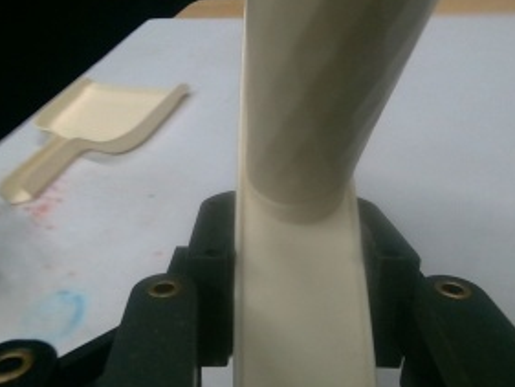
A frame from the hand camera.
What does the handle at pixel (35,173) measure lengthwise? Round it. Write numbers in words.
Eight centimetres.
Find the distance between the handle at pixel (35,173) and the camera. Round it. Write numbers in words.
Thirty-seven centimetres.
